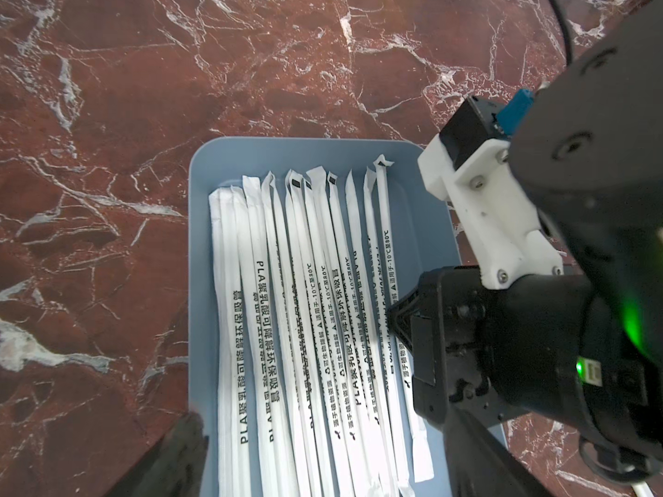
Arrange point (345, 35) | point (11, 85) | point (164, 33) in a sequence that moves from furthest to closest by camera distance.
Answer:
point (345, 35)
point (164, 33)
point (11, 85)

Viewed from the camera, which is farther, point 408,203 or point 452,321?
point 408,203

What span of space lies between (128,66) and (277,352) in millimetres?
254

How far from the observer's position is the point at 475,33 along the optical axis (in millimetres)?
379

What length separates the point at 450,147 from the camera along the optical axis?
0.170 meters

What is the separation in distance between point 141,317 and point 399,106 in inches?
11.18

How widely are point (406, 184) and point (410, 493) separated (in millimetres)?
218

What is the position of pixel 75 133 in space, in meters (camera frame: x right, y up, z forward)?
(-0.195, 0.082, 0.232)

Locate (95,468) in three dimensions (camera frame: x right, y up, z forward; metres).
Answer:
(-0.136, -0.119, 0.177)

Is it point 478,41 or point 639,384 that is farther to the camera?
point 478,41

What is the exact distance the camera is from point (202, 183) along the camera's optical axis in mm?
217

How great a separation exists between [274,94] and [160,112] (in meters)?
0.098

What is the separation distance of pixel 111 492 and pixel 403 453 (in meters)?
0.194

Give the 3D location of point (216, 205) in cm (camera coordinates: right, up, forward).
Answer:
(-8.4, 2.9, 22.7)

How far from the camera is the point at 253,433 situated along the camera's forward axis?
0.649ft

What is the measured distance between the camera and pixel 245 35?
297mm

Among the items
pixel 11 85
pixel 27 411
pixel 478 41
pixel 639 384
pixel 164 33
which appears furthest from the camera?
pixel 478 41

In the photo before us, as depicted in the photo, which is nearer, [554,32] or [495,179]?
[495,179]

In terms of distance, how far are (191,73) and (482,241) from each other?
0.270 meters

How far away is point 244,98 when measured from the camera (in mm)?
276

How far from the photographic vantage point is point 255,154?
232 mm

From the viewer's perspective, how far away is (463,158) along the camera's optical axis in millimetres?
162

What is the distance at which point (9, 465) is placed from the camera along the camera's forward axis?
0.169m
